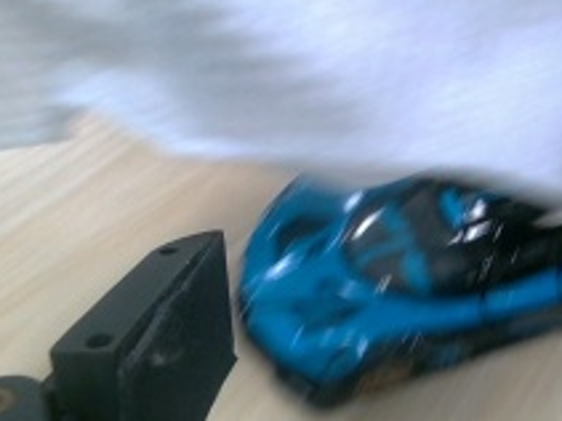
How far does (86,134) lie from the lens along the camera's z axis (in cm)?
23.2

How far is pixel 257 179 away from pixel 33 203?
0.247 feet

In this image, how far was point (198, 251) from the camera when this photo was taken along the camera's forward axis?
0.086m

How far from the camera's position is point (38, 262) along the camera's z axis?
0.646 feet

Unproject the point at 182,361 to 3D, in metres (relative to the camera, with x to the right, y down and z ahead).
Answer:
(-0.012, 0.019, 0.074)

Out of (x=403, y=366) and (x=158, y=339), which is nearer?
(x=158, y=339)

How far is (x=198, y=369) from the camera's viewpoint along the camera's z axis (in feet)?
0.262

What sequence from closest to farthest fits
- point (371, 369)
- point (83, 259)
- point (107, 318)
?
1. point (107, 318)
2. point (371, 369)
3. point (83, 259)

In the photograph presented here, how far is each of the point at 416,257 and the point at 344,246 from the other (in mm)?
21

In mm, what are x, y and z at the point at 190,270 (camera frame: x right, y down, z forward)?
(-12, 8, 82)

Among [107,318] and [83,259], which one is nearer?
[107,318]

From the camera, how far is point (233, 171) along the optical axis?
217mm

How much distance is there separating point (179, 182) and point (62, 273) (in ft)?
0.160

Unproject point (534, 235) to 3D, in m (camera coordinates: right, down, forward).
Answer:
(0.071, 0.007, 0.153)

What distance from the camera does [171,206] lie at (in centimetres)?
20.8

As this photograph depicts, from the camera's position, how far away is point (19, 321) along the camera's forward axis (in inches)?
7.25

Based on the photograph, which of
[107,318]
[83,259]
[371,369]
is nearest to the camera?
[107,318]

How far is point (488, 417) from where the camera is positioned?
15.4 cm

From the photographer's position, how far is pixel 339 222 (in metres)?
0.172

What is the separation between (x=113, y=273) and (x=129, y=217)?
0.022 metres

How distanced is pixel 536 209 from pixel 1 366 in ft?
0.516

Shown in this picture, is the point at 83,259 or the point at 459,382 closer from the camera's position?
the point at 459,382

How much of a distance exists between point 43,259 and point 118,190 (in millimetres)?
34
